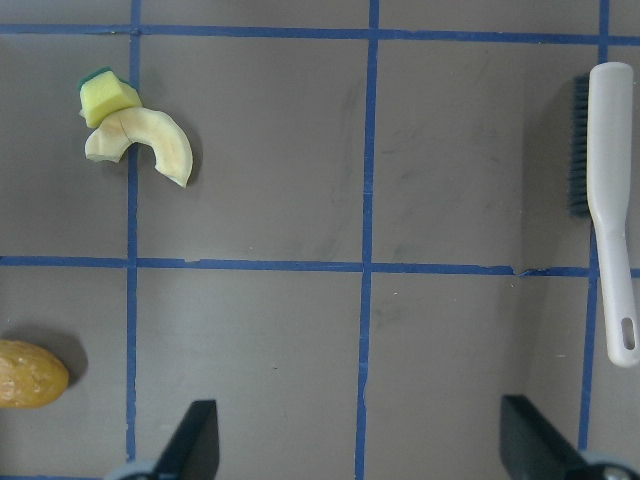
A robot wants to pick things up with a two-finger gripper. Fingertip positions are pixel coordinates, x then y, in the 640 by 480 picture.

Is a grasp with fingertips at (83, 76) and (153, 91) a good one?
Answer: Yes

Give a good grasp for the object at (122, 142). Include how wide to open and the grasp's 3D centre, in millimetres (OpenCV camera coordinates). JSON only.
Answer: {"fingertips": [[138, 164], [194, 115]], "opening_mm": 75, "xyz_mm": [-157, -103, 469]}

